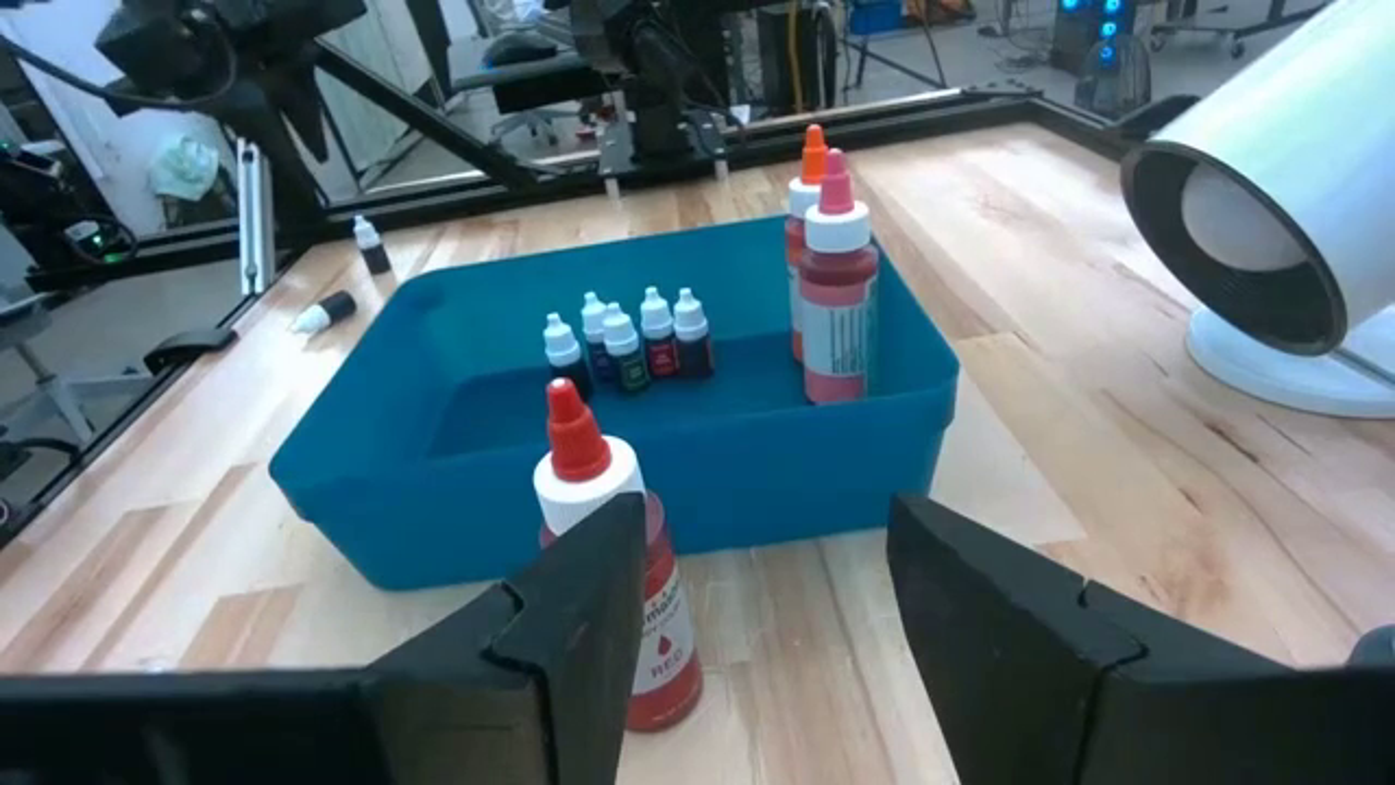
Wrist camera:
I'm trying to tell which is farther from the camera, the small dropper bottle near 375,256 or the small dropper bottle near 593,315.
The small dropper bottle near 375,256.
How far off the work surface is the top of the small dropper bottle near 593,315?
5.2 centimetres.
